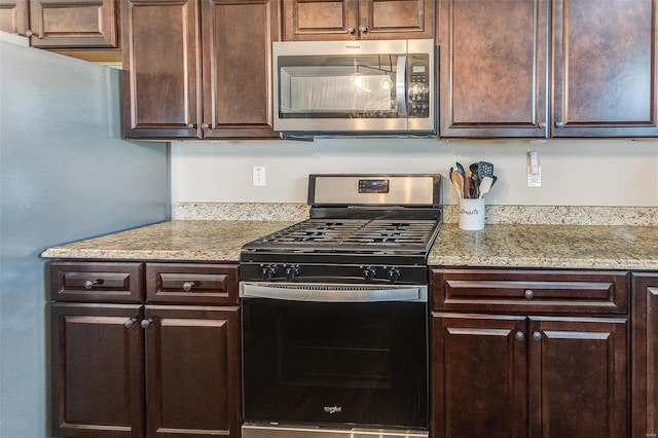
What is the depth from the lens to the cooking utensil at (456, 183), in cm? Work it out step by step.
Edges: (452, 168), (462, 198)
Real span across the line of sight ~ 14.0 cm
Span in pixels = sqrt((462 - 452)**2 + (198 - 168)**2) = 32 px
Focal length ~ 560 px
Depth = focal length * real span / span in pixels = 560 * 14.0 / 32 = 245.0 cm
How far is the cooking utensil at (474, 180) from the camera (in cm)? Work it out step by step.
Edges: (473, 163), (476, 198)
Real span across the line of sight ~ 15.3 cm
Span in pixels = sqrt((476 - 473)**2 + (198 - 163)**2) = 35 px
Depth = focal length * real span / span in pixels = 560 * 15.3 / 35 = 244.8 cm
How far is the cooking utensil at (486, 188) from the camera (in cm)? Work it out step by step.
Edges: (488, 176), (481, 198)
Real span across the line of sight ~ 9.9 cm
Span in pixels = sqrt((488 - 481)**2 + (198 - 176)**2) = 23 px
Depth = focal length * real span / span in pixels = 560 * 9.9 / 23 = 241.0 cm
